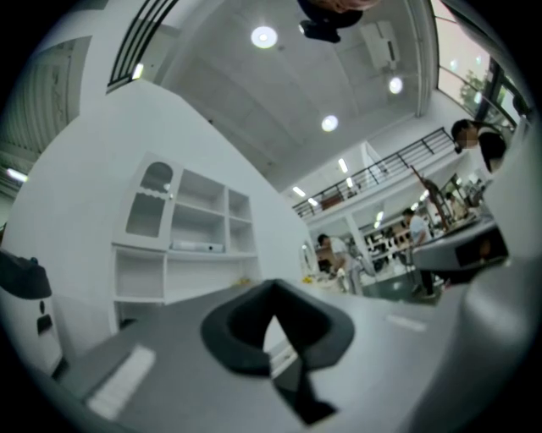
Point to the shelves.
(212, 254)

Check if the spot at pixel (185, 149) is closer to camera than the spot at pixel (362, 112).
Yep

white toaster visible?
Nope

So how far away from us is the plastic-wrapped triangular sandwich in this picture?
I can't answer that: there isn't a plastic-wrapped triangular sandwich in the photo.

